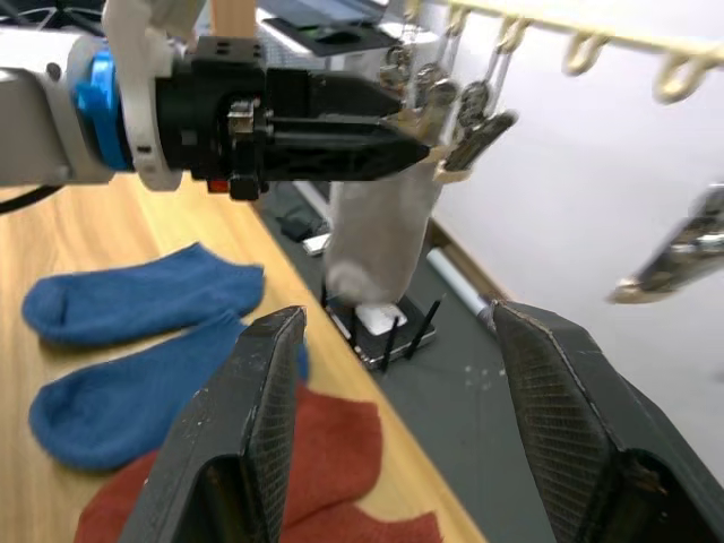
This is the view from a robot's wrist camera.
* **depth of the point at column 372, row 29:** 1142 mm
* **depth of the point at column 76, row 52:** 165 mm
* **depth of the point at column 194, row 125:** 175 mm
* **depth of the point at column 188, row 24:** 169 mm
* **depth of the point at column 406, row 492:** 272 mm
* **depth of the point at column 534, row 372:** 80 mm
